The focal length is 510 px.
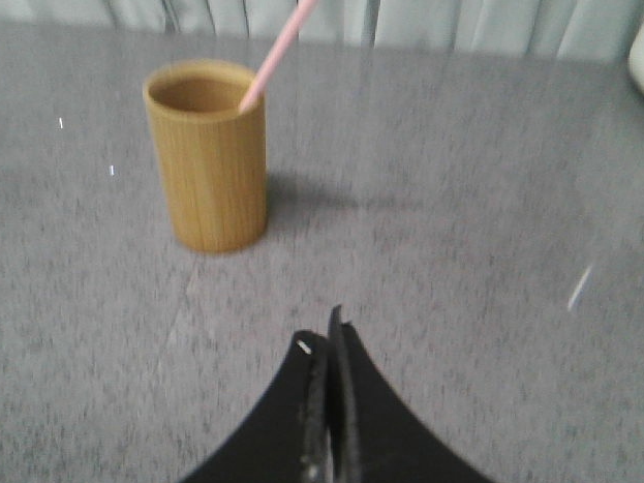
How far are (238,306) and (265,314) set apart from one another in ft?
0.07

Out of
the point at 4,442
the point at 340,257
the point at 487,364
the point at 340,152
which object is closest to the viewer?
the point at 4,442

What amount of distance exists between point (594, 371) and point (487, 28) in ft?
1.64

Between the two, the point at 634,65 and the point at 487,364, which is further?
the point at 634,65

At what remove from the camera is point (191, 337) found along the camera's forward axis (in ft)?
1.17

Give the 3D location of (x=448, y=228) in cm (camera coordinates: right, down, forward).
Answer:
(11.0, -1.2, 44.6)

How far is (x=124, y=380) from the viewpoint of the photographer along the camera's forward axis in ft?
1.09

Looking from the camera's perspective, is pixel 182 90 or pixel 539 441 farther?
pixel 182 90

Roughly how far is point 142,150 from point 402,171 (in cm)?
26.1

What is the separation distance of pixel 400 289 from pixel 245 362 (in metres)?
0.13

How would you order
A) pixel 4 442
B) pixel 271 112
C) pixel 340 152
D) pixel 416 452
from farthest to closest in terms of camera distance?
1. pixel 271 112
2. pixel 340 152
3. pixel 4 442
4. pixel 416 452

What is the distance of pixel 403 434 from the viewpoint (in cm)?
7.3

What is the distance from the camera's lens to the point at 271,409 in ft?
0.27

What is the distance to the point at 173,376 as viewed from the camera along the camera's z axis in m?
0.34

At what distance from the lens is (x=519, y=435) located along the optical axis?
1.043 feet

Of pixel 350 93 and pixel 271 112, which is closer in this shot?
pixel 271 112

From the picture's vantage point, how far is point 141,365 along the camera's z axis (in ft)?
1.12

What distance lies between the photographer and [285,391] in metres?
0.09

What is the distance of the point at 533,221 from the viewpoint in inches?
18.02

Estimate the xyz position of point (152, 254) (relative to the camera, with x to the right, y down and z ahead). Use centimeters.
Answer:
(-13.6, 1.1, 40.9)

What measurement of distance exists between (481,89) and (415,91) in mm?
84

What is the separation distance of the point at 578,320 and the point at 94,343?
0.35m

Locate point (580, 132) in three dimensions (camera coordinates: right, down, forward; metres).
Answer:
(0.285, -0.120, 0.566)
